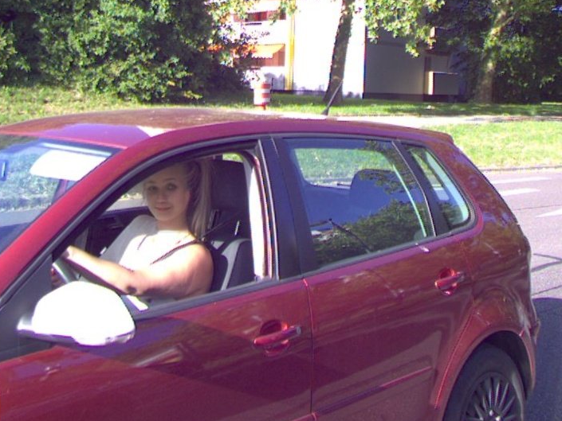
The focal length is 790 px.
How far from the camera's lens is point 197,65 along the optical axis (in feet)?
78.5

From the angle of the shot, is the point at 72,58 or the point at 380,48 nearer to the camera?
the point at 72,58

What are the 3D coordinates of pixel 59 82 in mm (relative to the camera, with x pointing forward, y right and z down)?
(20870, -6052, -3319)

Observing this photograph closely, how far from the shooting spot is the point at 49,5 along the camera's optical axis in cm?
2110

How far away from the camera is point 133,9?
68.7ft

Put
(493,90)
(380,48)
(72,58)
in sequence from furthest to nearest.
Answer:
(380,48) → (493,90) → (72,58)

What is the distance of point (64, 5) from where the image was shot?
21.4 metres

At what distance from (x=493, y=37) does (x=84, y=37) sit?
21438 millimetres

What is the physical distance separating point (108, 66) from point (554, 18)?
2690 cm

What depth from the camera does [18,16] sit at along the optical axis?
2126 centimetres

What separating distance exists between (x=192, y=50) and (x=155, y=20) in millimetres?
1692

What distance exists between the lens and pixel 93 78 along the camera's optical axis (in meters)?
21.3

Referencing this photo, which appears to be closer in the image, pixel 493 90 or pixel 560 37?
pixel 493 90

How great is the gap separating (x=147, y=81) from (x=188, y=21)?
8.44 ft

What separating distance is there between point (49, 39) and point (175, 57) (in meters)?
3.56

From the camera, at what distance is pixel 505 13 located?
36.0 m

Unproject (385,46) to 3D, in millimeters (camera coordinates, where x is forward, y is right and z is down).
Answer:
(46424, 6046, -9250)

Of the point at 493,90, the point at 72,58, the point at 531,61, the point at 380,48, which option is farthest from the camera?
the point at 380,48

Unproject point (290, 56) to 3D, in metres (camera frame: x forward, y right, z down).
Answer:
(47.80, 0.55, -9.02)

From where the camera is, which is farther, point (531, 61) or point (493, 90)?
point (531, 61)

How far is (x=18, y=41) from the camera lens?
21081mm

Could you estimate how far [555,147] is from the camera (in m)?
19.2

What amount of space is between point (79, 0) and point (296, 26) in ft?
91.1
